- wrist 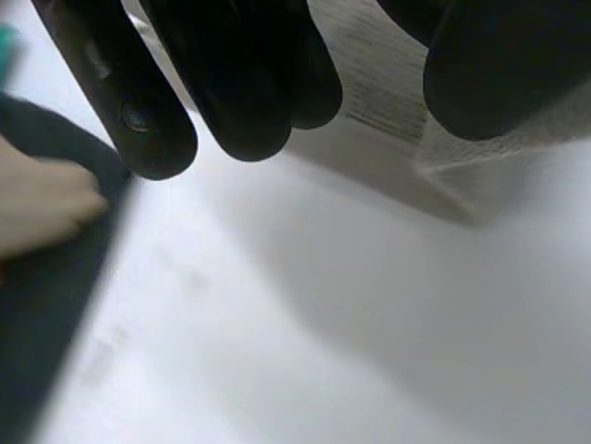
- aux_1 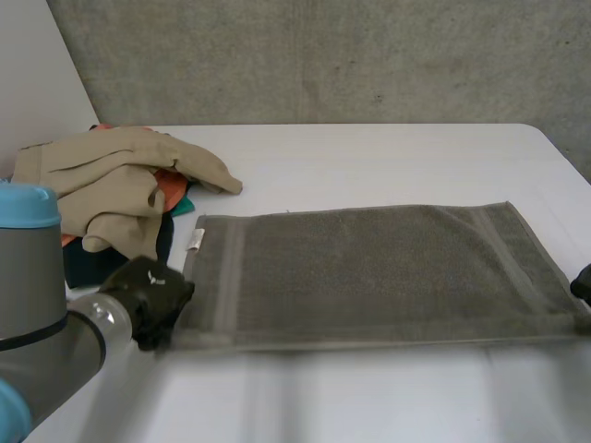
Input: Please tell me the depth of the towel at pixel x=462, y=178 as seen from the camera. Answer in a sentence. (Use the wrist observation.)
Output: The depth is 20.2cm.
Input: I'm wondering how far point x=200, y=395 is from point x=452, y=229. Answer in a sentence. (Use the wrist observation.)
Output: It comes to 10.1cm.
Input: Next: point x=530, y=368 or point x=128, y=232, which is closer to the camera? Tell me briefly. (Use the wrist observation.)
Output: Point x=530, y=368, by the look of it.
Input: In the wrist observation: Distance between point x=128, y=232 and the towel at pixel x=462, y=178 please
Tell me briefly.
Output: Estimated: 13.2cm.
